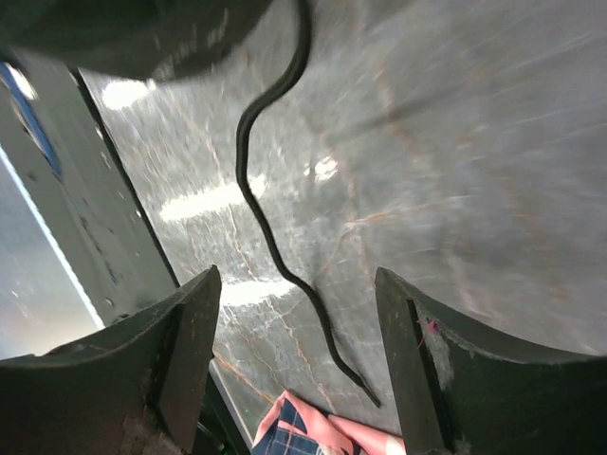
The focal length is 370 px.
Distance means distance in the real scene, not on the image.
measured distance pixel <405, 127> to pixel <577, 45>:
5.5 centimetres
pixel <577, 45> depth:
10.9 centimetres
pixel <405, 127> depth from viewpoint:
14.1 centimetres
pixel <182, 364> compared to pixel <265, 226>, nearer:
pixel <182, 364>
